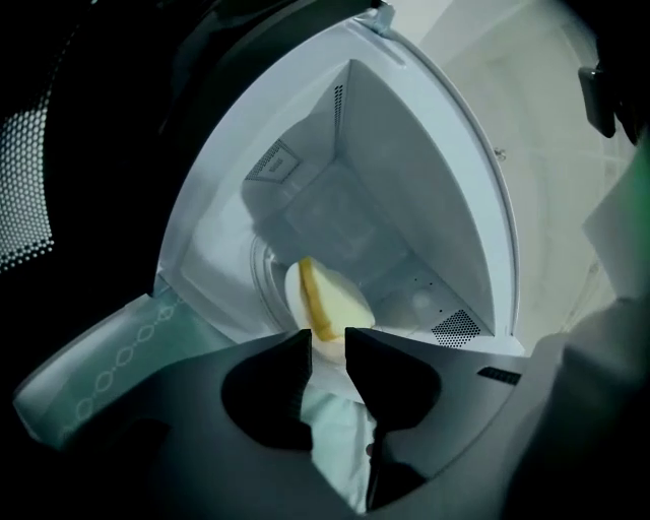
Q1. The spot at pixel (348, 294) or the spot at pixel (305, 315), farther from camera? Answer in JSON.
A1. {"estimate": "spot at pixel (348, 294)"}

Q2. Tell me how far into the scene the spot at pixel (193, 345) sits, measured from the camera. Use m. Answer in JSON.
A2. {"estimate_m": 0.099}

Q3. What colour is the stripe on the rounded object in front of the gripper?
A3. The stripe is yellow.

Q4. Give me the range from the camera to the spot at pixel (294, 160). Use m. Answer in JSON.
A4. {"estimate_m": 0.201}

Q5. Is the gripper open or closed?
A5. It is partly open.

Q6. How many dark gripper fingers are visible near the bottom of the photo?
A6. There are two dark gripper fingers.

